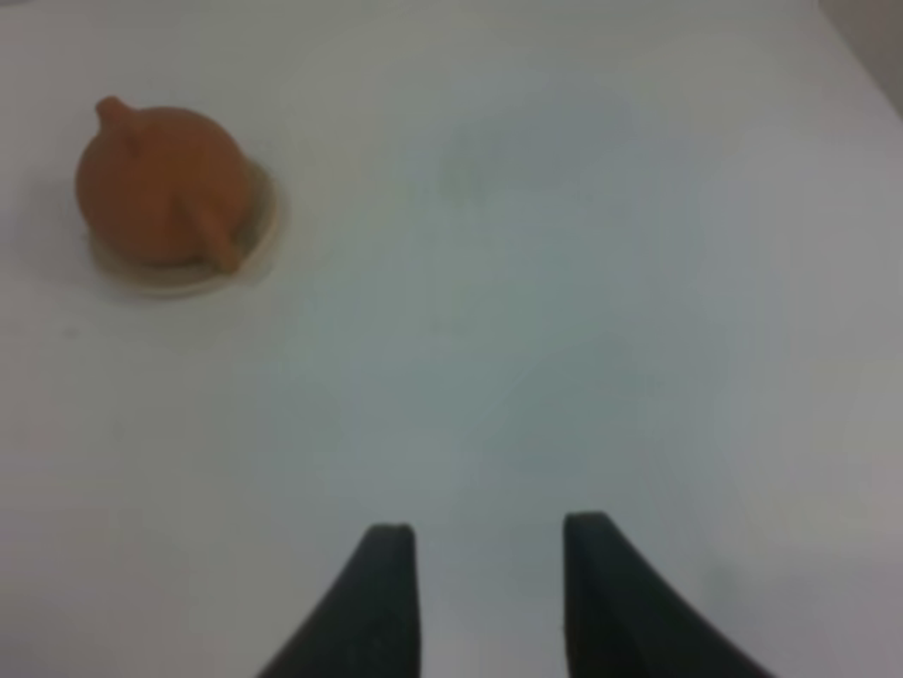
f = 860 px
Operator: Across, is the brown teapot bigger than 0.05 metres? Reply YES or NO.
Robot: YES.
